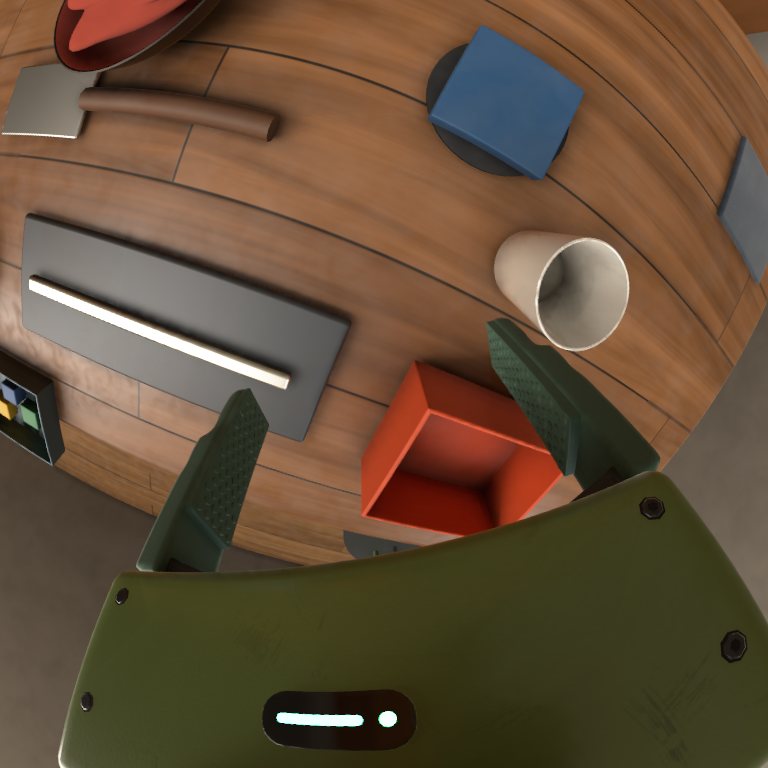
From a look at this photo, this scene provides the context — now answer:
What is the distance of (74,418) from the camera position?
11.84 inches

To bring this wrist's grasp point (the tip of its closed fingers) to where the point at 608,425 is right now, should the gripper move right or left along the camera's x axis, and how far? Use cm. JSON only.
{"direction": "right", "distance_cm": 5.8}

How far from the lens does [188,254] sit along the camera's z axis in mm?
232

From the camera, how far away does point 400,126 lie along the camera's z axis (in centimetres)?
19.7

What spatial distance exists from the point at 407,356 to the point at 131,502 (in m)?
1.863

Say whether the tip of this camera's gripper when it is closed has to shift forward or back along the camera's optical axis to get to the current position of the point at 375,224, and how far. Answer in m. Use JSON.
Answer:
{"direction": "forward", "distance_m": 0.087}

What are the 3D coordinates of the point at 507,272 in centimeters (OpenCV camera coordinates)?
(8.6, -7.8, 22.1)

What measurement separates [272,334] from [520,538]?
250 mm

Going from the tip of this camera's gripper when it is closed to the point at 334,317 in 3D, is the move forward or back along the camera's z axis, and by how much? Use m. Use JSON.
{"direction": "forward", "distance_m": 0.111}

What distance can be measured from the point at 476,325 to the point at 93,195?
0.359 m

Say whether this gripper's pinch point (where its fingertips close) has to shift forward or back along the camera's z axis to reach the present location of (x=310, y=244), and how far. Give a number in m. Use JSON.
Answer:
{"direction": "forward", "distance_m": 0.092}

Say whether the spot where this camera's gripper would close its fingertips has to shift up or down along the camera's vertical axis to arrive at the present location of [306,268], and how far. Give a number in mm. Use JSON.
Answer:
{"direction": "up", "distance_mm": 84}

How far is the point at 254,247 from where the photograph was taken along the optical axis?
0.235 m

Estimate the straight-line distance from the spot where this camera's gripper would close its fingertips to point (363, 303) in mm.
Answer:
132

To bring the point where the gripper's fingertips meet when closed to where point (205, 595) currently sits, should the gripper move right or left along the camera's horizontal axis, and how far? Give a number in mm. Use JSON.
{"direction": "left", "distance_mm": 24}

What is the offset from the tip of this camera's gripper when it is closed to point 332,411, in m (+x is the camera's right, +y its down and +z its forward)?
(-0.041, 0.028, 0.165)

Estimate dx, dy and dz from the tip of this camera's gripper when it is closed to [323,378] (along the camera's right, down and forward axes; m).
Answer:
(-0.044, -0.002, 0.135)

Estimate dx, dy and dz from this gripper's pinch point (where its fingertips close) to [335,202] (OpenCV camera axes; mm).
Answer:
(-29, -128, 77)

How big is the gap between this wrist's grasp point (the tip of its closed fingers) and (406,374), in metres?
0.152

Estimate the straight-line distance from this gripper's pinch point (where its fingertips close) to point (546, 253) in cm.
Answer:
12.6
